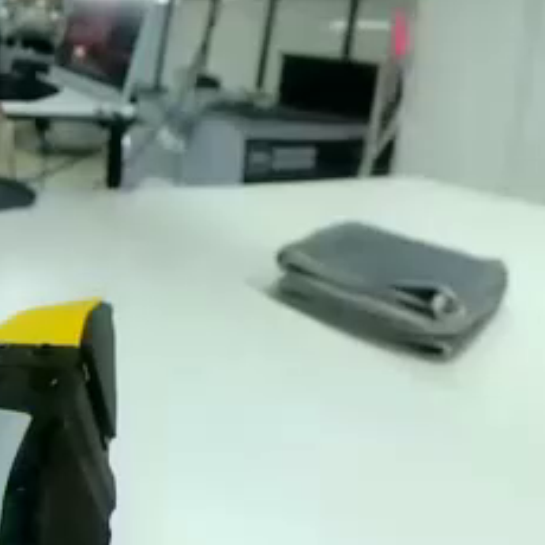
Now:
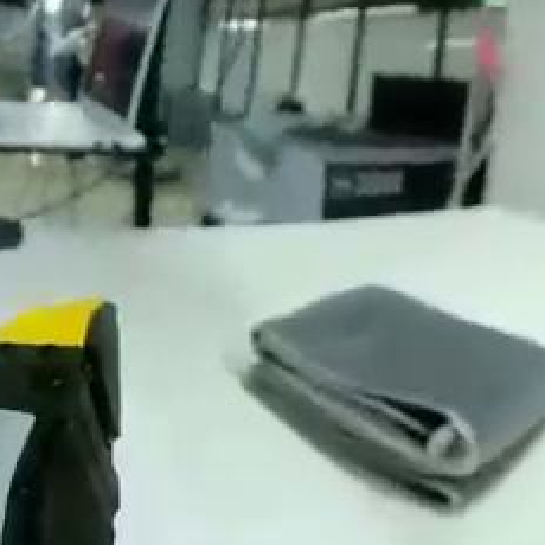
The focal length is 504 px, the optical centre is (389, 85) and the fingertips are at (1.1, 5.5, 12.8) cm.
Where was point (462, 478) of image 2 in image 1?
[450, 336]
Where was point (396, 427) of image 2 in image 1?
[402, 304]
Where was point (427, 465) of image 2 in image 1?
[427, 327]
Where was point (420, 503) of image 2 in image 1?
[416, 358]
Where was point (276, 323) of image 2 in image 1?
[294, 246]
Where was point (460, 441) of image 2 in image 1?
[452, 302]
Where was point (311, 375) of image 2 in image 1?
[332, 278]
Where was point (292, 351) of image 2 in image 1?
[315, 263]
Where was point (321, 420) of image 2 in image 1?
[343, 308]
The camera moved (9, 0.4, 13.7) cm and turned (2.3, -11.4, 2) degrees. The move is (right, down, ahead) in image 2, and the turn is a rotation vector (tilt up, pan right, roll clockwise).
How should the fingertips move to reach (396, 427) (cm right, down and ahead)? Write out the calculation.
Match in image 1: (402, 304)
Lens distortion: significant, but it mostly cancels in the depth
With the camera's turn undone = (402, 304) rotated by (-2.3, 11.4, -2) degrees = (514, 333)
Parallax in x = 514 - 396 = 118 px
Pixels from centre = 514 - 389 = 125 px
Depth = (focal length * move right - pixels from centre * move ahead) / parallax = (504 * 9 - 125 * 13.7) / 118 = (4536 - 1712.5) / 118 = 2823.5 / 118 = 23.9 cm
Right of the camera ≈ 0.4 cm
Down from the camera ≈ 19.5 cm
From the fingertips = (right, down, depth) - fingertips = (0.4, 19.5, 23.9) - (1.1, 5.5, 12.8) = (-0.7, 14.0, 11.1) cm
If I closed now, would that point be between the fingertips? no
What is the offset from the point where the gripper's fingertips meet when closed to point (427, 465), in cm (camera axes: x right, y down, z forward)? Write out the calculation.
Match in image 1: (427, 327)
Lens distortion: significant, but it mostly cancels in the depth
With the camera's turn undone = (427, 327) rotated by (-2.3, 11.4, -2) degrees = (542, 359)
Parallax in x = 542 - 427 = 115 px
Pixels from centre = 542 - 389 = 153 px
Depth = (focal length * move right - pixels from centre * move ahead) / parallax = (504 * 9 - 153 * 13.7) / 115 = (4536 - 2096.1) / 115 = 2439.9 / 115 = 21.2 cm
Right of the camera ≈ 2.1 cm
Down from the camera ≈ 20.3 cm
From the fingertips = (right, down, depth) - fingertips = (2.1, 20.3, 21.2) - (1.1, 5.5, 12.8) = (1.0, 14.8, 8.4) cm
If I closed now, would that point be between the fingertips? no
